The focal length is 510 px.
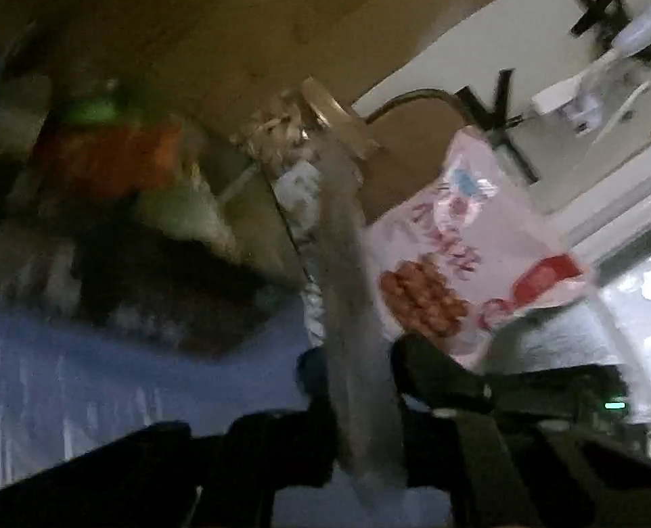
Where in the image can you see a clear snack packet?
[352,309]

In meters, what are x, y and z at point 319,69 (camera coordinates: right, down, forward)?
(-0.008, -0.182, 0.447)

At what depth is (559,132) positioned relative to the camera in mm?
600

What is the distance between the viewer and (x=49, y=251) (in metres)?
0.20

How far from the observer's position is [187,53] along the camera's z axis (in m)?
0.39

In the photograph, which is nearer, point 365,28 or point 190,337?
point 190,337

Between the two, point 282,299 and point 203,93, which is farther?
point 203,93

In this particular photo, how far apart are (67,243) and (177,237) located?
0.05 metres

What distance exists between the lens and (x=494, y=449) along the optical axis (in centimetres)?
7.7

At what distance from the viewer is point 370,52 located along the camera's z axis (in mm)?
444

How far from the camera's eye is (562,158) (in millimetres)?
646

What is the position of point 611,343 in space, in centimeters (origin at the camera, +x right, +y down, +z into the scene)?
(43.0, 12.0, 66.7)

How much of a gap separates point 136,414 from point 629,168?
766 millimetres

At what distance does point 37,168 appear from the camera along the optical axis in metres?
0.17

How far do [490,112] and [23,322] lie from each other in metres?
0.52

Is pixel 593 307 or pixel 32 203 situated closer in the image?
pixel 32 203

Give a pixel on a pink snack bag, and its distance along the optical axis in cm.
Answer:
[460, 255], 53.1 cm

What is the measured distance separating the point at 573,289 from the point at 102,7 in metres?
0.57

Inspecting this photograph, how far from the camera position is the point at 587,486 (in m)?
0.06
